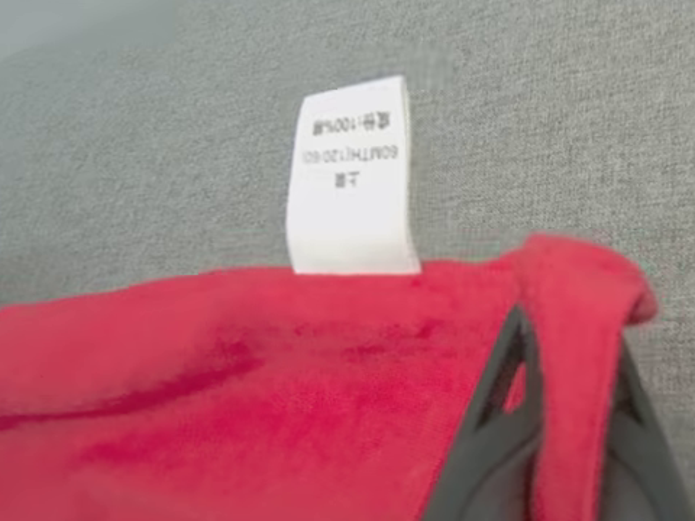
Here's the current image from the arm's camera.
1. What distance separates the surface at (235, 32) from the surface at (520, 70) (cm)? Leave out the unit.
16.5
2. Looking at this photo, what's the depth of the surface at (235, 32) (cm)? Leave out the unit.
34.3
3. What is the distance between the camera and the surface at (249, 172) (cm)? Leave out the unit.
27.3
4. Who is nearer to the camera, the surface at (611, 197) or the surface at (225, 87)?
surface at (611, 197)
